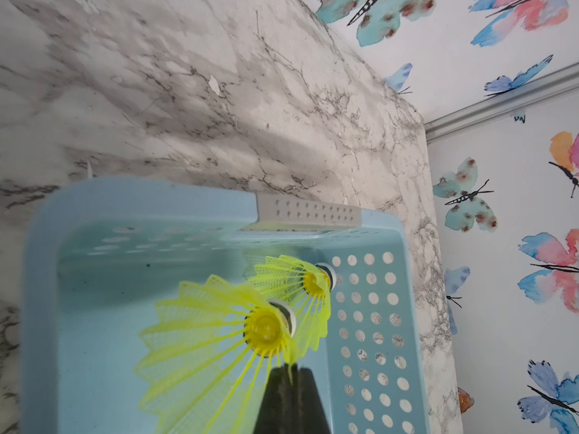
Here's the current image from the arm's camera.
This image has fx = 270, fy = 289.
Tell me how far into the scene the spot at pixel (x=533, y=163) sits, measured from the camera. about 0.514 metres
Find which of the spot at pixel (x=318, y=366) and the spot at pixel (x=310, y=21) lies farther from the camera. the spot at pixel (x=310, y=21)
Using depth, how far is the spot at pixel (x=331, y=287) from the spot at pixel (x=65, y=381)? about 0.180 metres
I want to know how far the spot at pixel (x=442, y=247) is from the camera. about 0.606 metres
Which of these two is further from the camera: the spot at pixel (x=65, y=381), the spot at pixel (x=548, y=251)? the spot at pixel (x=548, y=251)
